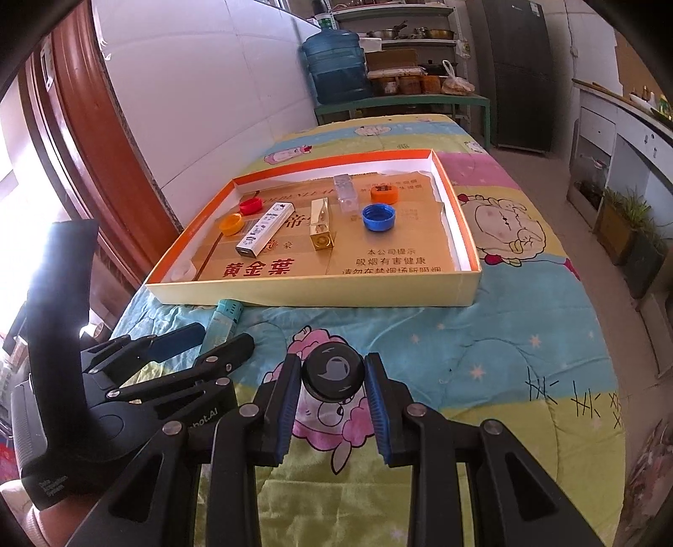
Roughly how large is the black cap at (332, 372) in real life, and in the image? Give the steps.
Actual span ≈ 2.8 cm
Endpoints: (314, 397), (352, 348)
Span in the image = sqrt((352 - 314)^2 + (397 - 348)^2) = 62 px
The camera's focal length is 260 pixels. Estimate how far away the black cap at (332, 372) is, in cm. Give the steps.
Distance = focal length * actual span / span in the image = 260 * 2.8 / 62 = 11.7 cm
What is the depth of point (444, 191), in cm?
23.4
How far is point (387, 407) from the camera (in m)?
0.079
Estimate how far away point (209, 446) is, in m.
0.062
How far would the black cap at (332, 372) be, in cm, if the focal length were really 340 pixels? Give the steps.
Distance = focal length * actual span / span in the image = 340 * 2.8 / 62 = 15.4 cm
